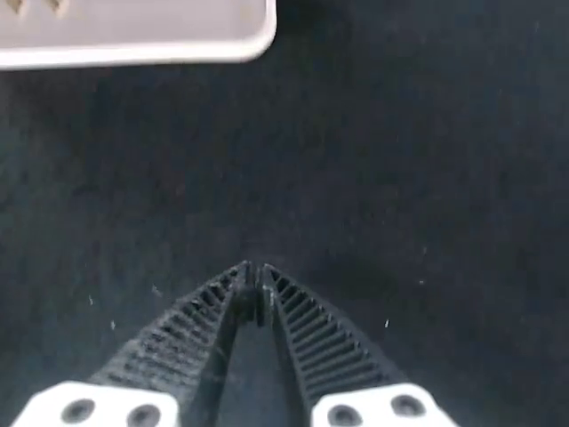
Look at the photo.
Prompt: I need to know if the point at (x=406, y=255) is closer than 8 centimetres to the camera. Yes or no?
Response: no

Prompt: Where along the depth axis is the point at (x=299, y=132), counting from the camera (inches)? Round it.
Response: 7 inches

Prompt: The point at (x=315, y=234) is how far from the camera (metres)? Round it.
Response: 0.16 metres

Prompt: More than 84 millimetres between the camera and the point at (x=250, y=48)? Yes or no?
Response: yes

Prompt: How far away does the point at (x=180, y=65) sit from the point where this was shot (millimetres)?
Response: 179 millimetres

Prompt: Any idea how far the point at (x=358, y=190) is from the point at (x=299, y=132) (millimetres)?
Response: 35 millimetres

